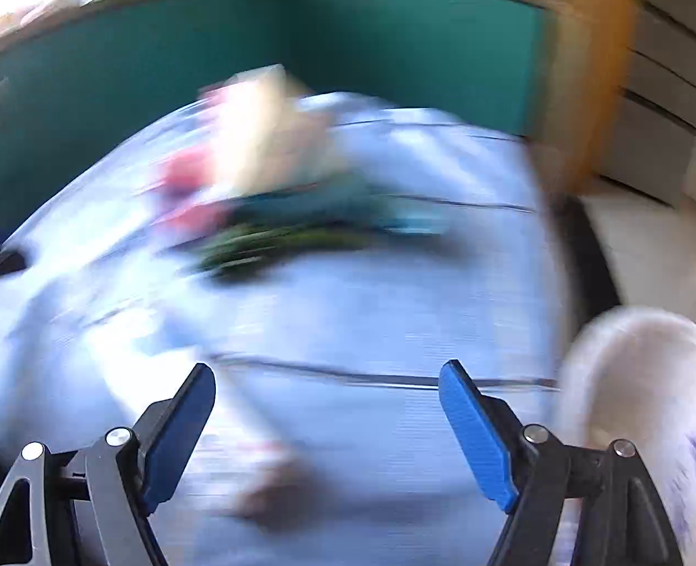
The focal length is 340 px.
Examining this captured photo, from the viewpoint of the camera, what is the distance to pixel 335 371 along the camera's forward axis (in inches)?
6.70

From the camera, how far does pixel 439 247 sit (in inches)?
9.21

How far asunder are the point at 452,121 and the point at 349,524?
424 millimetres

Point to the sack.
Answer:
(667, 415)

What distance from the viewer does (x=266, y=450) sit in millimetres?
141

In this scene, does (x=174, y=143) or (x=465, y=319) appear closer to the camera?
(x=465, y=319)

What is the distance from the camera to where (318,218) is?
24.2cm

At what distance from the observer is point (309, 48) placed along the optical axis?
144.4cm

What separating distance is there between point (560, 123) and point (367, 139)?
1.167 meters

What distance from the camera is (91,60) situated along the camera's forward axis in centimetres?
51.7

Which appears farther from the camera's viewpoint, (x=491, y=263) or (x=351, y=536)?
(x=491, y=263)

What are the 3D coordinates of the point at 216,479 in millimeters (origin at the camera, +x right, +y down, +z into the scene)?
(-59, 90, 129)

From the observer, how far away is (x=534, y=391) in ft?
0.525

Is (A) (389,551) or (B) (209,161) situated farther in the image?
(B) (209,161)

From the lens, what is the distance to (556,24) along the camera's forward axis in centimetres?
95.5

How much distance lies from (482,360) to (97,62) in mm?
978

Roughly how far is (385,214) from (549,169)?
4.255 feet

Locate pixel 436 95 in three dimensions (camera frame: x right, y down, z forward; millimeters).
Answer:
(451, -931, 1480)
